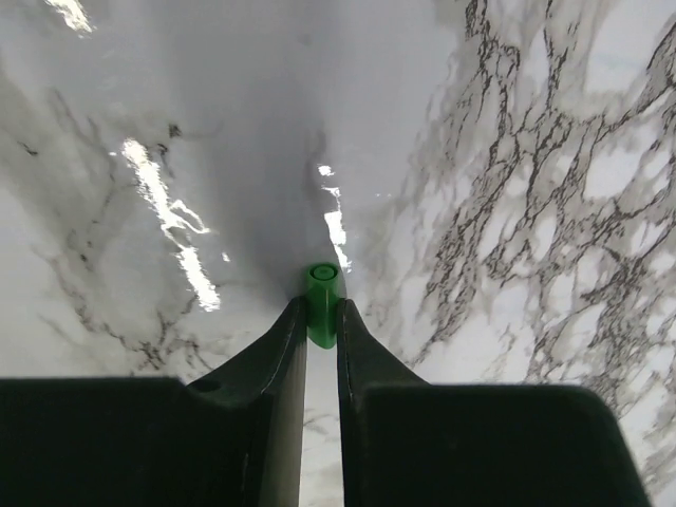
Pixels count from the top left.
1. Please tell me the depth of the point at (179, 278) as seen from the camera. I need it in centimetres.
The depth is 13.4 cm.
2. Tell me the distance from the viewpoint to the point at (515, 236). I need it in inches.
Its depth is about 6.1 in.
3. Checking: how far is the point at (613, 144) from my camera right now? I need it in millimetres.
139 mm from the camera.
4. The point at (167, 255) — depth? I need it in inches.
Roughly 5.0 in.
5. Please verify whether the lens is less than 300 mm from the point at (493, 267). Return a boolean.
true
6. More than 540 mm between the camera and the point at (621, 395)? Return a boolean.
false
